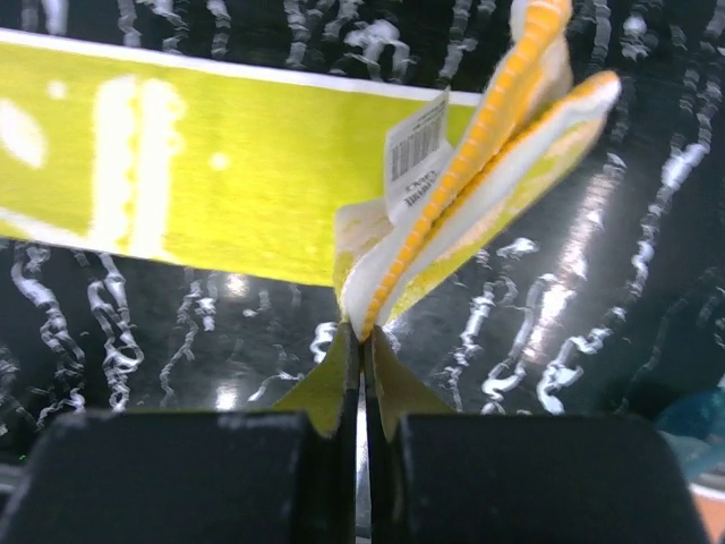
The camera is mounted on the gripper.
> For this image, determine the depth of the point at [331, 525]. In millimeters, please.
61 millimeters
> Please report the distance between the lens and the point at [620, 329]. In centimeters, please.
30.5 centimeters
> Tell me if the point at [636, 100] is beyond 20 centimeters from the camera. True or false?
True
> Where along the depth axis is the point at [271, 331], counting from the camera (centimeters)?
32.2 centimeters
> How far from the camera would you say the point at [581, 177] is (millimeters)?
266 millimeters
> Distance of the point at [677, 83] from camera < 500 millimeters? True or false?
True
